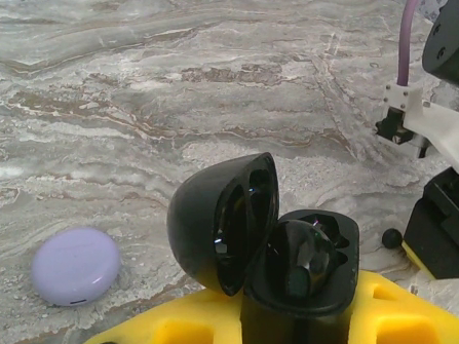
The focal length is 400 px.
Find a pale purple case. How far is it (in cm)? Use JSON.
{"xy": [76, 265], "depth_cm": 24.1}
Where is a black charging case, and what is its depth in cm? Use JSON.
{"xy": [300, 309], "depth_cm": 6.5}
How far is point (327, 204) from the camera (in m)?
0.348
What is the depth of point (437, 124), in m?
0.272
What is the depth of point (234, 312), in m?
0.070
